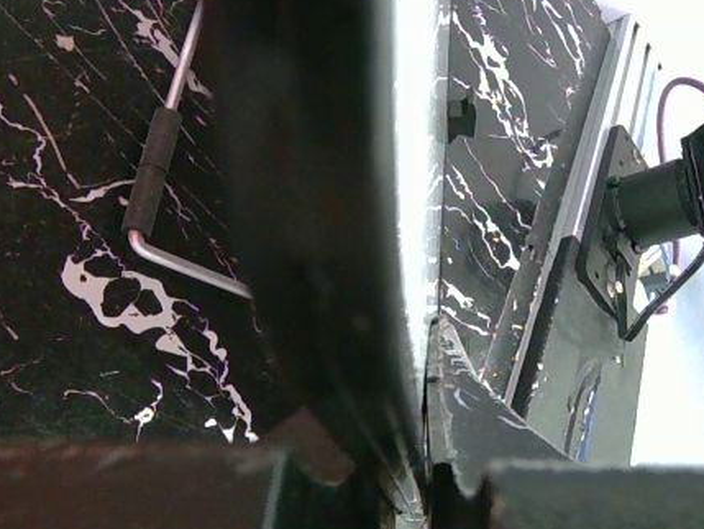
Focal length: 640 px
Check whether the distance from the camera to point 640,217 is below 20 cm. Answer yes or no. no
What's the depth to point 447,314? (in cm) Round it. Around 35 cm.
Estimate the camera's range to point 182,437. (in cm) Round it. It's 24 cm away.
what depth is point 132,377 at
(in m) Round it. It's roughly 0.23 m from the lens.
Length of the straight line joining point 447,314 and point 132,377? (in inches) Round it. Best guess: 7 in.
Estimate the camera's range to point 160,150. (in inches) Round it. It's 10 in away.
